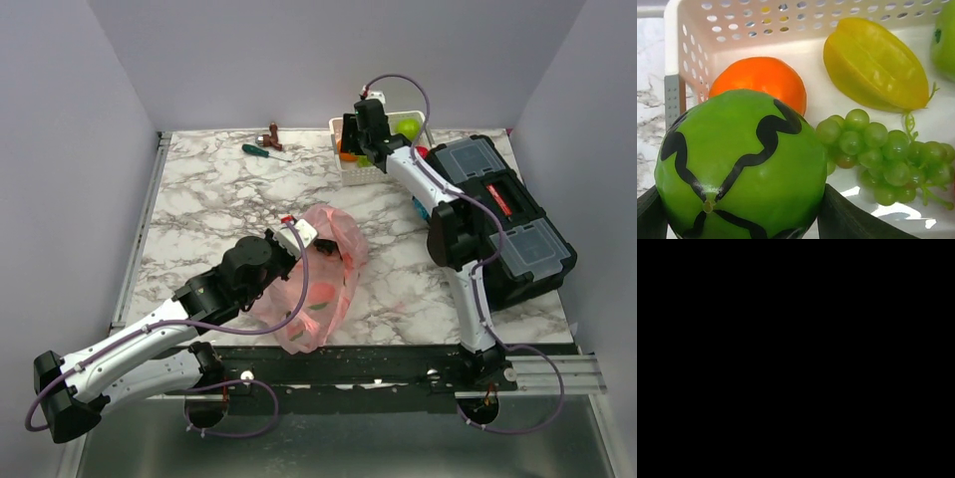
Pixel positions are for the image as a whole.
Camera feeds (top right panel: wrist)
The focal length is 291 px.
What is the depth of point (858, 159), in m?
0.23
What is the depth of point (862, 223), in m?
0.10
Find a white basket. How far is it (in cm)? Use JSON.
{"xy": [678, 54], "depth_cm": 20.9}
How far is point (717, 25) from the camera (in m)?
0.24
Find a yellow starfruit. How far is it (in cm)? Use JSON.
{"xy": [874, 61], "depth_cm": 22.3}
